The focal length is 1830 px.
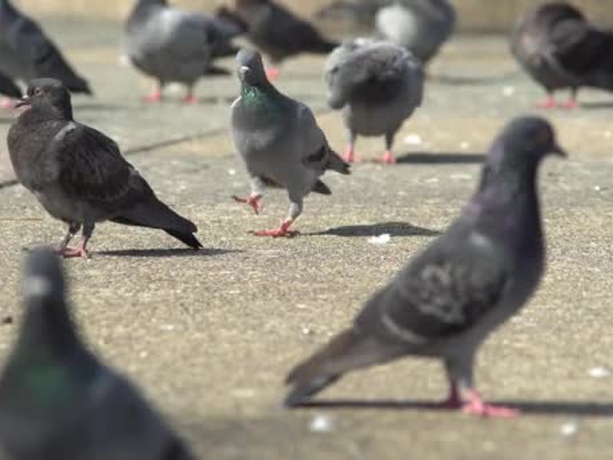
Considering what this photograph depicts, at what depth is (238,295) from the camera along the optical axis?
6.73m

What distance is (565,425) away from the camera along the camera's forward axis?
15.9ft

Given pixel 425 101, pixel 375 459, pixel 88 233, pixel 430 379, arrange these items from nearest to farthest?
pixel 375 459 < pixel 430 379 < pixel 88 233 < pixel 425 101

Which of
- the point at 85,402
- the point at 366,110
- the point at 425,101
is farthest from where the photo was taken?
the point at 425,101

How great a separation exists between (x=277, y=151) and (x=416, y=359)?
2655 millimetres

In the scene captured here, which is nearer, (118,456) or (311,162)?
(118,456)

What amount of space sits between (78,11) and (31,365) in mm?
21150

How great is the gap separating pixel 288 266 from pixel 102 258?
2.58ft

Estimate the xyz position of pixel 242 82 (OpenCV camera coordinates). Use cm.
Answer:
(-29, -66, 822)

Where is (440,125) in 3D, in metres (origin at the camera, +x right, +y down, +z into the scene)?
(0.99, -0.77, 13.53)

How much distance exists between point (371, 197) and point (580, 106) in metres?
5.91

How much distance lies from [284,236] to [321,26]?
45.9ft

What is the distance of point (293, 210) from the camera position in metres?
8.34

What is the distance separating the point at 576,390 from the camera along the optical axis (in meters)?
5.29

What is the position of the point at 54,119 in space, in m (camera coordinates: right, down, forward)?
(-1.04, -0.46, 7.58)

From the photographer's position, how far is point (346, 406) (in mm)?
5029

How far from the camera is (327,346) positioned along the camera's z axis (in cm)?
486

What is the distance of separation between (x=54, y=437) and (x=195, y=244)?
4100 mm

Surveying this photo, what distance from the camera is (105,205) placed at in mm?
7602

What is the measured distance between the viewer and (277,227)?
862 cm

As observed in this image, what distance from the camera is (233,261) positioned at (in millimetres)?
7513

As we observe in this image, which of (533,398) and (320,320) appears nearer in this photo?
(533,398)
